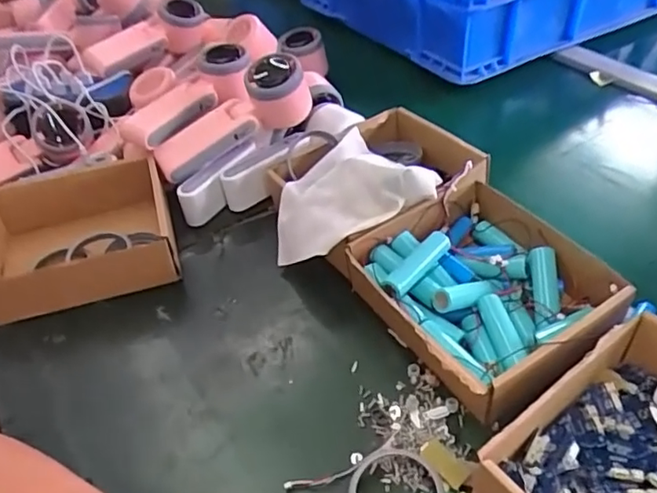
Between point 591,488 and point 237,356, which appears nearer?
point 591,488

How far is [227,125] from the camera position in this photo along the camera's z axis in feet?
1.88

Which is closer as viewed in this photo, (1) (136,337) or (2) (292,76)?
(1) (136,337)

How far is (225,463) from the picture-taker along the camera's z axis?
391 millimetres

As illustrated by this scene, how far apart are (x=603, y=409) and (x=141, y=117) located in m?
0.46

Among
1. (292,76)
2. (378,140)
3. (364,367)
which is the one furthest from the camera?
(378,140)

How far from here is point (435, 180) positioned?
1.632 feet

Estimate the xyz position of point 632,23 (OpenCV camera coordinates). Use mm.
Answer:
(430, -315, 824)

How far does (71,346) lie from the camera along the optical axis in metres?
0.47

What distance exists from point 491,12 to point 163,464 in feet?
1.92

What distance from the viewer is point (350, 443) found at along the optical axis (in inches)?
15.53

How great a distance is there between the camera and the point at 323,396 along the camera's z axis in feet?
1.40

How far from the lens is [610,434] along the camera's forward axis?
0.37 metres

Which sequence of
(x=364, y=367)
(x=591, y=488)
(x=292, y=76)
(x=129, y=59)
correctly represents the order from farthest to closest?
1. (x=129, y=59)
2. (x=292, y=76)
3. (x=364, y=367)
4. (x=591, y=488)

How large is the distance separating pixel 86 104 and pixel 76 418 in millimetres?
373

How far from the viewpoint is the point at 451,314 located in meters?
0.45

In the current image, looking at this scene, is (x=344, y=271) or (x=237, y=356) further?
(x=344, y=271)

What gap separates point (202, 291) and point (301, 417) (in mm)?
159

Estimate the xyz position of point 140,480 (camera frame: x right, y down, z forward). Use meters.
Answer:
(-0.126, 0.157, 0.388)

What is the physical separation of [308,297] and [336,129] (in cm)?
18.1

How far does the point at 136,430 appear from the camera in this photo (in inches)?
16.15

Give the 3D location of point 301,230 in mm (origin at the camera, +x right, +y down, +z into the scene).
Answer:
(-22, -13, 480)

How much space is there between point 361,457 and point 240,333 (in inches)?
5.77
